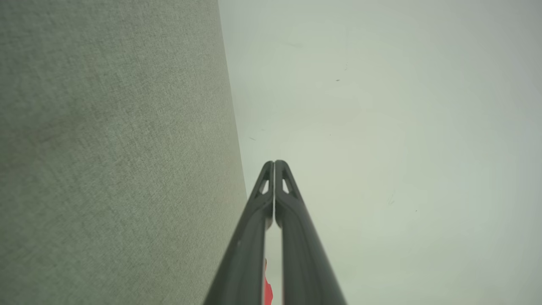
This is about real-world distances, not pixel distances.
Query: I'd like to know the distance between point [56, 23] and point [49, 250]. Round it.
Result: Approx. 13cm.
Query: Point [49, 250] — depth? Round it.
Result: Approx. 11cm.
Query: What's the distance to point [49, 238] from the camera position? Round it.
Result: Approx. 11cm.
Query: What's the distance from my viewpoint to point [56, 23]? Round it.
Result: Approx. 11cm.
